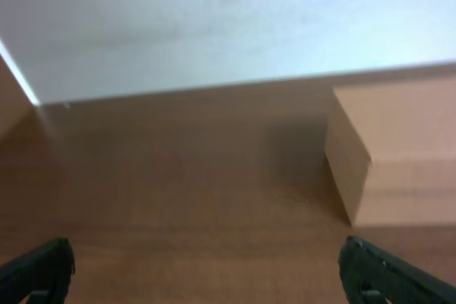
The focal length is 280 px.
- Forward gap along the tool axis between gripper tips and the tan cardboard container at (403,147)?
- 15.2 centimeters
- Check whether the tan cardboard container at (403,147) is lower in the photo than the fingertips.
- No
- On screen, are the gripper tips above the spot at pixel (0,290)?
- Yes
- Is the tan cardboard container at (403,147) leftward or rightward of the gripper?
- Right
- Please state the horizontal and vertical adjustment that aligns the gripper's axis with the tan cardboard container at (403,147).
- 17.5 centimeters to the right, 3.1 centimeters down
